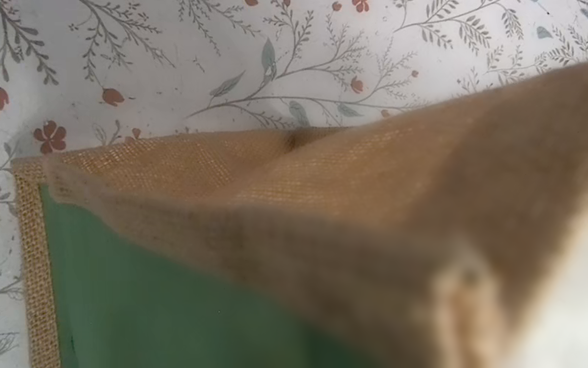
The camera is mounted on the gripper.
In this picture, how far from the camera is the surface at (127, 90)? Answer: Its depth is about 274 millimeters.
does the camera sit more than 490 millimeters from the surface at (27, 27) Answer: No.
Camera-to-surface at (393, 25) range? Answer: Its depth is about 377 millimeters.
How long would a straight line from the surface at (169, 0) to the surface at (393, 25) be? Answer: Around 176 millimeters.
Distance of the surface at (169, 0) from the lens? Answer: Roughly 287 millimeters from the viewpoint.
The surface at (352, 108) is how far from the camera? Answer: The depth is 356 millimeters.
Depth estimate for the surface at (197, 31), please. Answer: The surface at (197, 31) sits about 296 millimeters away.
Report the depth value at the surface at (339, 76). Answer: The surface at (339, 76) sits about 350 millimeters away.
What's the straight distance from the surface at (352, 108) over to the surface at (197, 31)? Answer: ~124 millimeters
